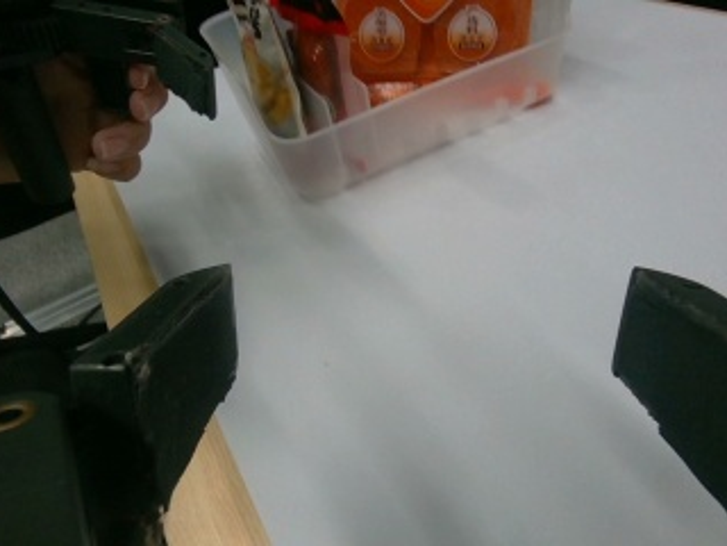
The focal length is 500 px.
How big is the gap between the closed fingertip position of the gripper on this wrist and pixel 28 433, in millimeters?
76

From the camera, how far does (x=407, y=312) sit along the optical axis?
24.9 cm

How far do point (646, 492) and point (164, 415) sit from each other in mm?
174

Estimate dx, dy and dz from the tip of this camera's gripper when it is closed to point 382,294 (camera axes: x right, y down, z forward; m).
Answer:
(-0.001, 0.005, 0.150)

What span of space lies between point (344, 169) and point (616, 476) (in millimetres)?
227

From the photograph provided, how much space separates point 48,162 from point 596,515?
0.30m

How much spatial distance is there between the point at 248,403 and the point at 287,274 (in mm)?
83

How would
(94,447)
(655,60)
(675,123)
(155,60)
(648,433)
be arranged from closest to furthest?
1. (94,447)
2. (648,433)
3. (155,60)
4. (675,123)
5. (655,60)

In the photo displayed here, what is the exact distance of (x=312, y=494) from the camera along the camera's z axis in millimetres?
194

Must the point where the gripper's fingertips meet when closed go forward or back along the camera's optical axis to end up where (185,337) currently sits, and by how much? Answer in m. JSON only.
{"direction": "back", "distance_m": 0.039}

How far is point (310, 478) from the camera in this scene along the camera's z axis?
0.20 meters

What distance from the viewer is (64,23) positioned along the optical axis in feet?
0.68

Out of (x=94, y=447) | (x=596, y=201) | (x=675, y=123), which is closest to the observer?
(x=94, y=447)

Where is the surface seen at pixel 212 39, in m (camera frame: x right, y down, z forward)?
(-0.109, -0.168, 0.357)

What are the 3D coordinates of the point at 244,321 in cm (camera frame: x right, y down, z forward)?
(-6.4, 2.6, 26.8)

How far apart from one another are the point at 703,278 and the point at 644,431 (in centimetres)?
9.0

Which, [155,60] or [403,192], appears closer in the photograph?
[155,60]

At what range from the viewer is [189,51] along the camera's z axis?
19.6cm

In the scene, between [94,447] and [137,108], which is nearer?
[94,447]

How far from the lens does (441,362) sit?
0.23 m

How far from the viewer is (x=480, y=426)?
0.20 metres

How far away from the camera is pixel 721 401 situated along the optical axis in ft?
0.23

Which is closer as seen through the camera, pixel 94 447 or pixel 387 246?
pixel 94 447

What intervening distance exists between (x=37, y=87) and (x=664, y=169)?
13.34 inches

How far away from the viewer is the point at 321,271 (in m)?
0.28

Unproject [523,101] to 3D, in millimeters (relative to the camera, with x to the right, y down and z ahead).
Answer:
(116, -124, 352)

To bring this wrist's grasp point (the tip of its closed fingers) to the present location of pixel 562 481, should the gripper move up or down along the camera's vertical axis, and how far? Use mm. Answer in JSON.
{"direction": "down", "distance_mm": 70}
